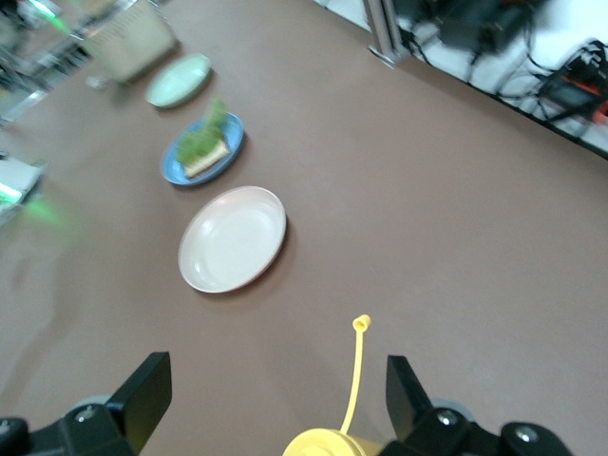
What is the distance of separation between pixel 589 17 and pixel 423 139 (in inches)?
12.44

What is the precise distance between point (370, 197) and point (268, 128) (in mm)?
308

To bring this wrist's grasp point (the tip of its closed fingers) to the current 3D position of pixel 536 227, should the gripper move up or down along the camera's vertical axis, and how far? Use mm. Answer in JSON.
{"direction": "up", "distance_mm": 62}

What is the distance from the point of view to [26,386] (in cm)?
63.6

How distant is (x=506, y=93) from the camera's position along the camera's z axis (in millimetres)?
557

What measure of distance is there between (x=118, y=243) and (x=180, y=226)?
159mm

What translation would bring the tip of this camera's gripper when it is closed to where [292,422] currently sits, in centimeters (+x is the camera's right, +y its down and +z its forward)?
(-0.6, 16.5, 26.3)

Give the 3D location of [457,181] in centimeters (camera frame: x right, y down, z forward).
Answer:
(21.0, -6.7, 51.1)

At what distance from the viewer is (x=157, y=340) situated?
0.573m

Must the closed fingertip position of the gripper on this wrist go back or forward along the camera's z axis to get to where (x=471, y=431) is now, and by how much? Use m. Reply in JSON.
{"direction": "back", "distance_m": 0.063}

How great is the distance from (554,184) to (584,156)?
0.055 metres

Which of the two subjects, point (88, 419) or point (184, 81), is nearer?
point (88, 419)

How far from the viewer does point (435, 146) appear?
22.02 inches

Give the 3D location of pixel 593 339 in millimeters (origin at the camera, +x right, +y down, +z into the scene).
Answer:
(280, 107, 355)

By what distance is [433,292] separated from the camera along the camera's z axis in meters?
0.443

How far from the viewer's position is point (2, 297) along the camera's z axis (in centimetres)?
81.9

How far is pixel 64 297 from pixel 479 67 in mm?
883

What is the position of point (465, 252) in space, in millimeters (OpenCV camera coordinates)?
(196, 28, 453)

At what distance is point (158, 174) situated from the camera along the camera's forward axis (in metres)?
0.833

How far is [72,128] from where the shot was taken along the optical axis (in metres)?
1.194

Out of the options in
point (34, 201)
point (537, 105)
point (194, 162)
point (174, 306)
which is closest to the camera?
point (537, 105)

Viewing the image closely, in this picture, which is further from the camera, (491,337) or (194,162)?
(194,162)

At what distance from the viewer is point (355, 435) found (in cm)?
39.3

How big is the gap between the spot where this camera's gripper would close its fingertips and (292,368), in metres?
0.319

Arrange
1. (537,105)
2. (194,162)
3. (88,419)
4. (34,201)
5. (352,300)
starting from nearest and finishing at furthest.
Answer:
(88,419) → (352,300) → (537,105) → (194,162) → (34,201)

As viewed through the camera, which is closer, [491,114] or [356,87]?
[491,114]

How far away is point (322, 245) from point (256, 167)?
0.246 m
